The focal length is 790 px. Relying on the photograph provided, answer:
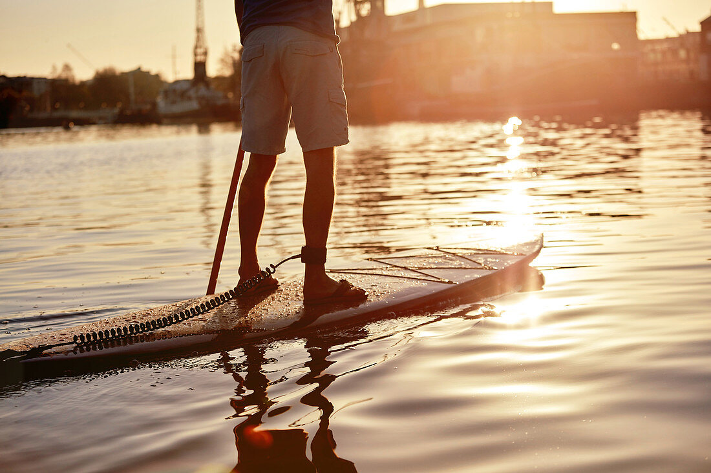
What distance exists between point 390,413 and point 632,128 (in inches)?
997

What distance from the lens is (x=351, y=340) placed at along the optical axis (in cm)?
346

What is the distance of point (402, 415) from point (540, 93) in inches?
2790

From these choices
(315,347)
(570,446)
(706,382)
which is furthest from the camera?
(315,347)

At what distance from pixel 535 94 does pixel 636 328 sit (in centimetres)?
6955

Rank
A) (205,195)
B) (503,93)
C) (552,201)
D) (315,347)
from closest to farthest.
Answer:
(315,347), (552,201), (205,195), (503,93)

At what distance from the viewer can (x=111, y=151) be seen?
110ft

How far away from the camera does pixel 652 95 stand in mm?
55125

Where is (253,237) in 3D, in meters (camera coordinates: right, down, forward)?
(-0.52, 0.01, 4.08)

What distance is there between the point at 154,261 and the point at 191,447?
427 cm

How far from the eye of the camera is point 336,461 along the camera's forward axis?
2.17 m

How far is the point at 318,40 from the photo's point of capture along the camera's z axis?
12.6ft

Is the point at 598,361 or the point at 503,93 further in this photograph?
the point at 503,93

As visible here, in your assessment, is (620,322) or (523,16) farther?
(523,16)

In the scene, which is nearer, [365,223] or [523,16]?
[365,223]

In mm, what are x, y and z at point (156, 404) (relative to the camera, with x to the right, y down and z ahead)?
(-680, 577, 2719)

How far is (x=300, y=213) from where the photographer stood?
30.8 feet

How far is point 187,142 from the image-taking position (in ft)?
136

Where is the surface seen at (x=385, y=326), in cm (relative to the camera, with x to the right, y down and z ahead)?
(14, 42, 367)

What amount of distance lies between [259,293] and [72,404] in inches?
56.8

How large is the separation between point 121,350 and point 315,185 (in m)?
1.21

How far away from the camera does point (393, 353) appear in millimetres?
3203

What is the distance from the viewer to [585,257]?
5.35 m
